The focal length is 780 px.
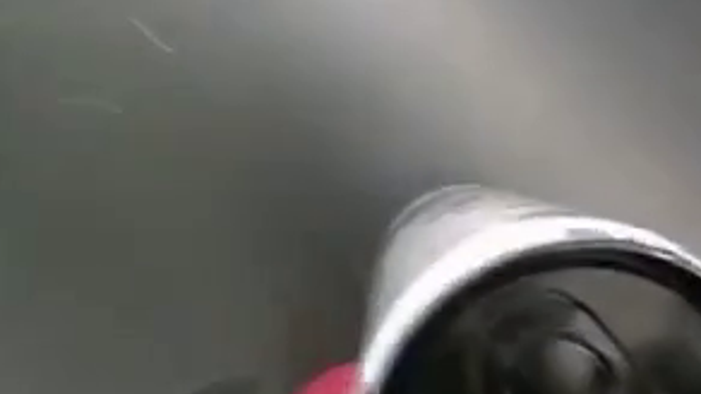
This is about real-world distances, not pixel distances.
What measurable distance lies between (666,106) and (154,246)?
0.171 meters

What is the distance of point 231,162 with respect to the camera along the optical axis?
25.1 centimetres

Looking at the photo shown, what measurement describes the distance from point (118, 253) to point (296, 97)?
0.243 feet

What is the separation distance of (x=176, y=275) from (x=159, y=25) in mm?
76

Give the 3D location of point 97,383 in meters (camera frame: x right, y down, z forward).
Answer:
(-0.081, 0.061, 0.257)

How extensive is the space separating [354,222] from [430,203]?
0.026 meters

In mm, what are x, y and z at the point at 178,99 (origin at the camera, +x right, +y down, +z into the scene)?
(-51, -29, 250)

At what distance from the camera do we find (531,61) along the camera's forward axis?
24.8cm

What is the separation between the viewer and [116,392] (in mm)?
257

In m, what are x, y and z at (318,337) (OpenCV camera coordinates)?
(-0.010, 0.046, 0.255)

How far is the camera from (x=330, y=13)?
247 mm

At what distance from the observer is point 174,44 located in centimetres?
24.8

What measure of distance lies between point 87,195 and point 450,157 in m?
0.113

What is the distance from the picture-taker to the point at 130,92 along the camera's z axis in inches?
9.82

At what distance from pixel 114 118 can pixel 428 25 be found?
3.95 inches

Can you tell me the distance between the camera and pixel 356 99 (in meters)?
0.250

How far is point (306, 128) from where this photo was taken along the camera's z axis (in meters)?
0.251

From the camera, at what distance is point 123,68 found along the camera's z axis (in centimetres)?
24.9
